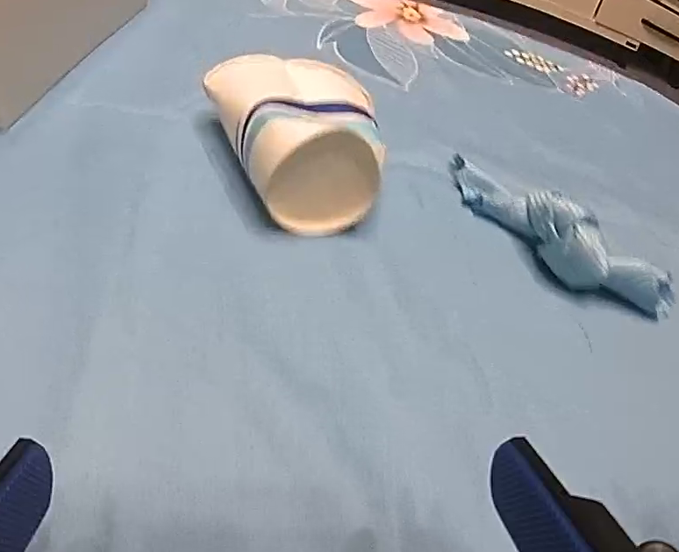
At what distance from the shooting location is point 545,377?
0.216 metres

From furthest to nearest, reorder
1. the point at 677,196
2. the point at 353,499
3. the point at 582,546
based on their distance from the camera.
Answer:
the point at 677,196
the point at 353,499
the point at 582,546

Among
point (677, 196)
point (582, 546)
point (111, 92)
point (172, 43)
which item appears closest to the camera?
point (582, 546)

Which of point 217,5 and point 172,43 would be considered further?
point 217,5

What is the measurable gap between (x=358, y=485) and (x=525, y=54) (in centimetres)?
41.0

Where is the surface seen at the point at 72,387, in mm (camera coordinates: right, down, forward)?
(-90, 38, 165)

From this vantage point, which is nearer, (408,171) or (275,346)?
(275,346)

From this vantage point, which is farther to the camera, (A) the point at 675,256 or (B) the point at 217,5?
(B) the point at 217,5

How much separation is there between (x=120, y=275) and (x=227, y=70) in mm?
113

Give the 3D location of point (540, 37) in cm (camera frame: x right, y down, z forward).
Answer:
(72.9, -83.2, 168.0)

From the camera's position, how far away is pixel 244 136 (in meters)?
0.216

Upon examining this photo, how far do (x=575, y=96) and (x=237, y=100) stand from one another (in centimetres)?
31.6

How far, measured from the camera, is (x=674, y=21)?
158.7cm

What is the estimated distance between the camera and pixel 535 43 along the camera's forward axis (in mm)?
461

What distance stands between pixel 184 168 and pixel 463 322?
0.475 feet

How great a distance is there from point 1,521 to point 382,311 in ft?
0.537

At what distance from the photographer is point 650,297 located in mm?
246

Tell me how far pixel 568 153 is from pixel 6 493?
0.364 m

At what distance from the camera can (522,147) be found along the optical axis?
1.077ft

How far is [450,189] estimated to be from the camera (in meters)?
0.280

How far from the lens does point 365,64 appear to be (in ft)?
1.139

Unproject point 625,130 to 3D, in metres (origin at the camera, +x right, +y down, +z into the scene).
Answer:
(0.243, -0.122, 0.398)

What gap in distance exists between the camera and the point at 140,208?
0.729 ft
